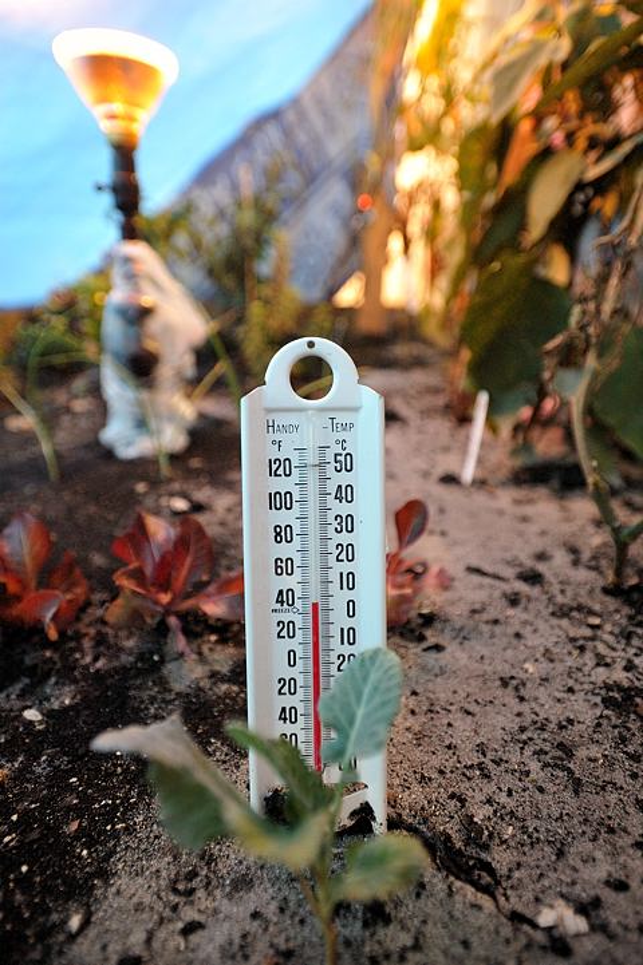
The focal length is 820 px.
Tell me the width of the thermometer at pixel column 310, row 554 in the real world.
That'd be about 53 mm.
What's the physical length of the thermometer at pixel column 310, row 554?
Roughly 185 mm at its longest.
